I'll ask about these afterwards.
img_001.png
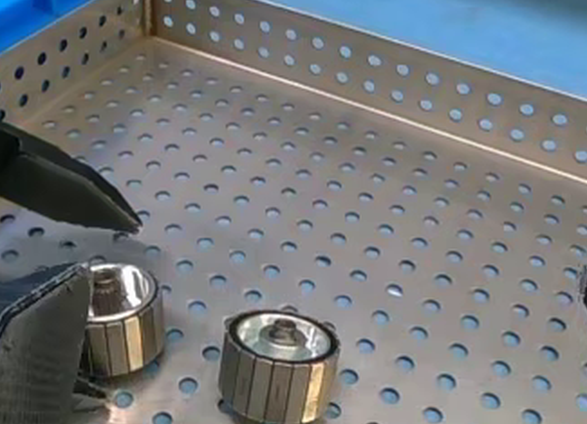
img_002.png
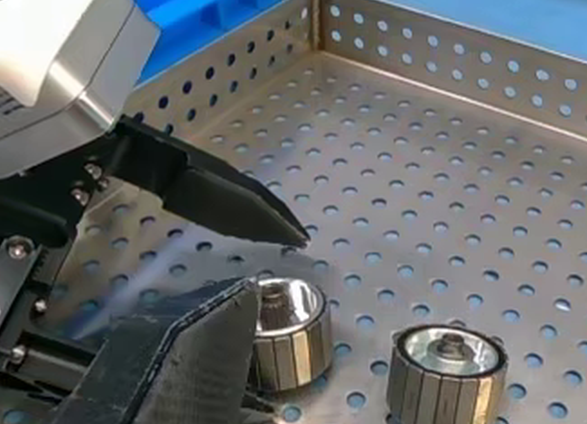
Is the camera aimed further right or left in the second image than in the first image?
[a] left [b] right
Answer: [a]
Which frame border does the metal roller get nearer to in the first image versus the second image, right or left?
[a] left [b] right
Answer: [a]
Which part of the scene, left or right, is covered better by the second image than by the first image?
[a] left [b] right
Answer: [a]
